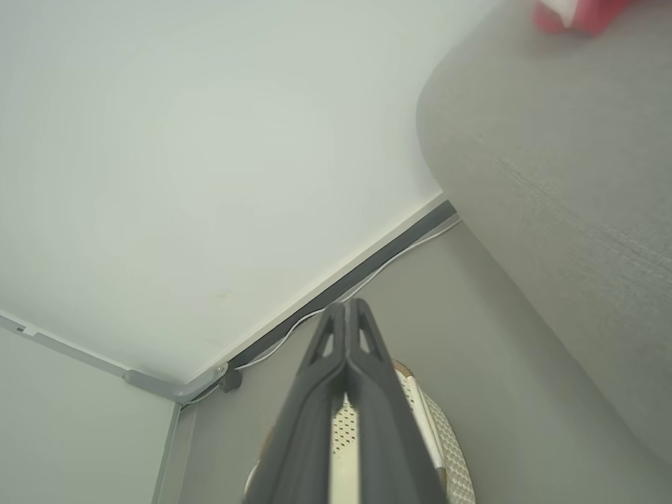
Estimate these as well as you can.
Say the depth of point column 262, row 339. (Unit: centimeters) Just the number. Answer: 97.3
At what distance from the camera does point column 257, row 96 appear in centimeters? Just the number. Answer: 63.0
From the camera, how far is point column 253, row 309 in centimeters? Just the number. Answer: 91.8
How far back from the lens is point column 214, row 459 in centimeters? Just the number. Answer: 85.0
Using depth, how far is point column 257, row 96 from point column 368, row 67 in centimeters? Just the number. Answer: 20.1
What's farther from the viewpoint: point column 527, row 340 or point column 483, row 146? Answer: point column 527, row 340
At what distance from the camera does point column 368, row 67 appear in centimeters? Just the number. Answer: 62.8
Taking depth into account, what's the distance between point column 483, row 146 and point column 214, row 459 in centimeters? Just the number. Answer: 93.9
